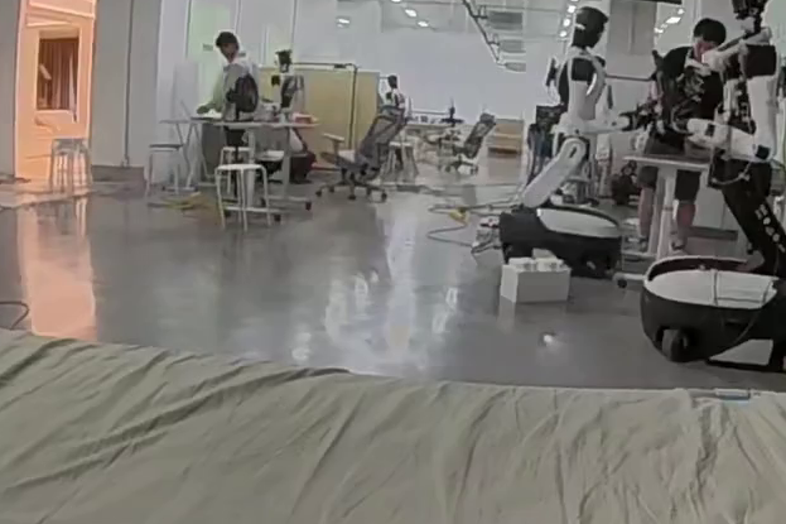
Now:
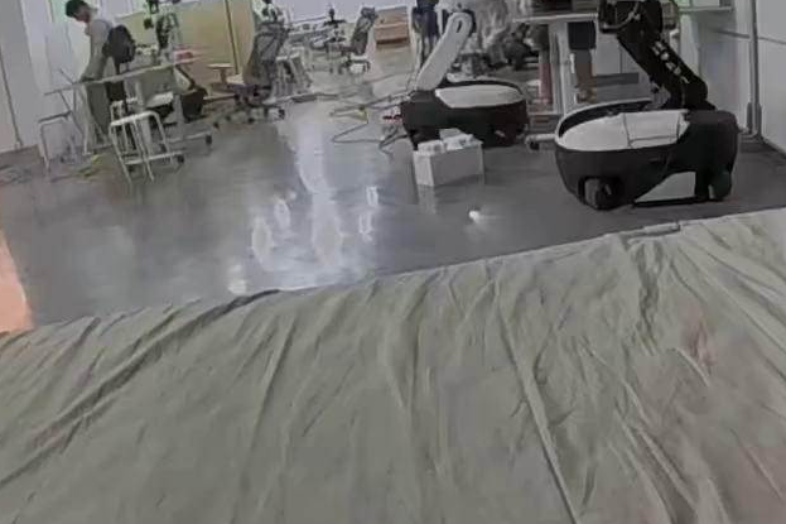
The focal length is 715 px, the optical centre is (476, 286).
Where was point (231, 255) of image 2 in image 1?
[303, 322]
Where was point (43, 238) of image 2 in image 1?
[127, 257]
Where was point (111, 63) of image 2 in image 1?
[232, 109]
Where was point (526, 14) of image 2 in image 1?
[639, 152]
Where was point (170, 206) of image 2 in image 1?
[257, 260]
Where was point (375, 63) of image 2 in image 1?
[483, 169]
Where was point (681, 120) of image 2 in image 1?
[770, 287]
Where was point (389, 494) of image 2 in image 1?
out of view
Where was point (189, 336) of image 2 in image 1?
[252, 393]
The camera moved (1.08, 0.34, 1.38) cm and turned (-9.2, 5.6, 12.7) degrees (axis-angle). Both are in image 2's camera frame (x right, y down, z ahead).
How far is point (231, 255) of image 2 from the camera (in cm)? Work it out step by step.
Match in image 1: (303, 322)
Lens distortion: too large to triangulate
Depth ≈ 302.7 cm
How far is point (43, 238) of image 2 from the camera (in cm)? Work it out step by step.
Match in image 1: (127, 257)
Lens distortion: too large to triangulate
Depth ≈ 383.6 cm
